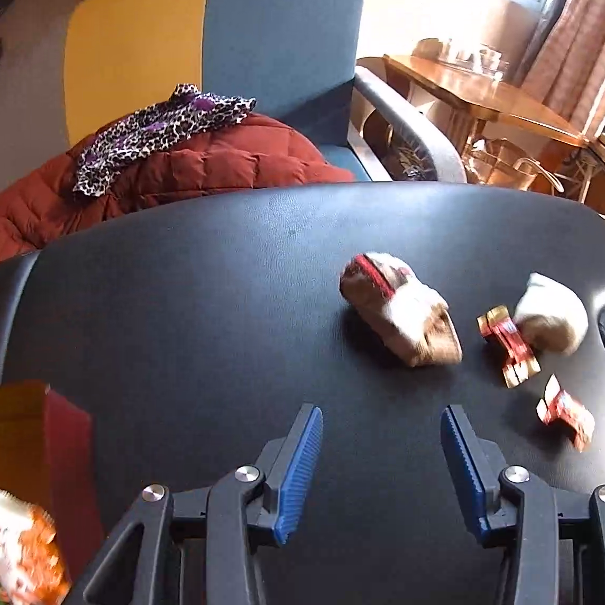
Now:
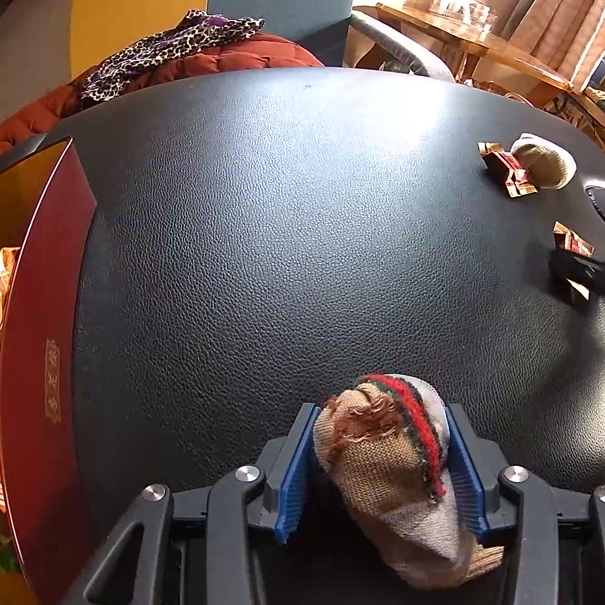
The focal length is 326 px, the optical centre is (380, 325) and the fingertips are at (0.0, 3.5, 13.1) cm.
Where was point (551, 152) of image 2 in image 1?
[560, 322]
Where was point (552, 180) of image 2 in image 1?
[558, 347]
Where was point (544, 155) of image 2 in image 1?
[552, 329]
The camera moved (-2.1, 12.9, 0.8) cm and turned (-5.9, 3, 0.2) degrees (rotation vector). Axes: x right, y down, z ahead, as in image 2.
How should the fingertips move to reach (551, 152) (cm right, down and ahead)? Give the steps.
In image 1: (560, 322)
Lens distortion: too large to triangulate
Estimated depth: about 23.5 cm
Right of the camera: about 15.5 cm
Down from the camera: about -15.8 cm
Offset = (right, down, depth) - fingertips = (15.5, -15.8, 23.5) - (0.0, 3.5, 13.1) = (15.5, -19.3, 10.4) cm
If I closed now, would that point be between the fingertips? no
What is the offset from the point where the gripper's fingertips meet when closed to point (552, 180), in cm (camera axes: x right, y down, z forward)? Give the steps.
In image 1: (558, 347)
Lens distortion: too large to triangulate
Estimated depth: about 25.0 cm
Right of the camera: about 16.0 cm
Down from the camera: about -13.6 cm
Offset = (right, down, depth) - fingertips = (16.0, -13.6, 25.0) - (0.0, 3.5, 13.1) = (16.0, -17.1, 11.9) cm
If I closed now, would that point be between the fingertips? no
